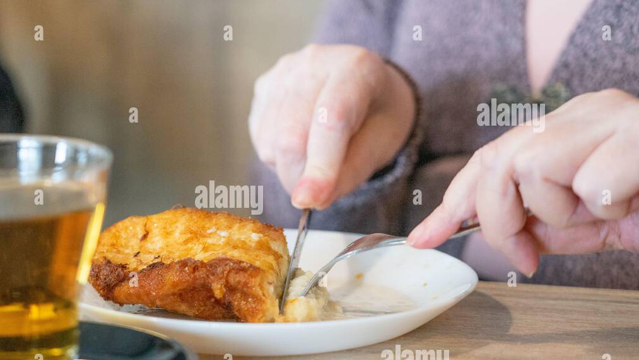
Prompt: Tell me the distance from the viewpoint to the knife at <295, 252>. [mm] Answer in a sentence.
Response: From where the picture was taken, the knife at <295, 252> is about 668 mm away.

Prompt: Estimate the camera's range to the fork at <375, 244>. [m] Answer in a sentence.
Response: The fork at <375, 244> is at a depth of 0.638 m.

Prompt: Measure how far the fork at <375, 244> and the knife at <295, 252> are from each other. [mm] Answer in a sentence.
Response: Measured in 3D, the distance from the fork at <375, 244> to the knife at <295, 252> is 49 mm.

